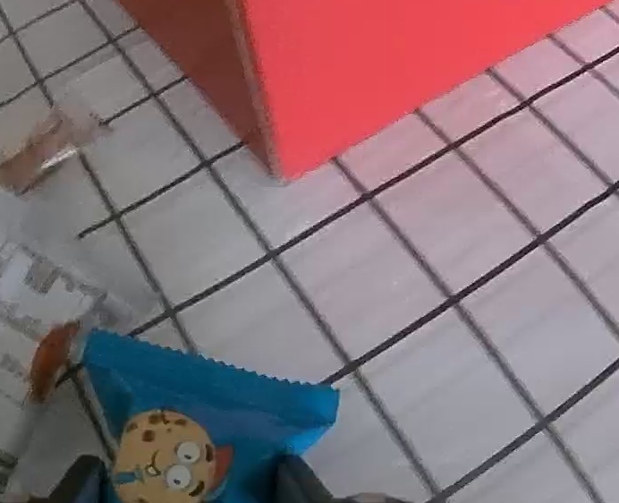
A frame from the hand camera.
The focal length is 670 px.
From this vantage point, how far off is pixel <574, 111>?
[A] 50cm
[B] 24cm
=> B
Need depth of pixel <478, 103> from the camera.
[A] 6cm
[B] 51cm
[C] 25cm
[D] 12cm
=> C
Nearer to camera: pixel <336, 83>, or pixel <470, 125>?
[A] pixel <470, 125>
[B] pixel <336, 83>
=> B
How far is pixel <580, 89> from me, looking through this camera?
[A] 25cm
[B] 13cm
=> A
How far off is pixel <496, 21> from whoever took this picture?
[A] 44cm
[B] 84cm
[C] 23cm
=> C
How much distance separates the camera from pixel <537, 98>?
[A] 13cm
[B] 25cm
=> B
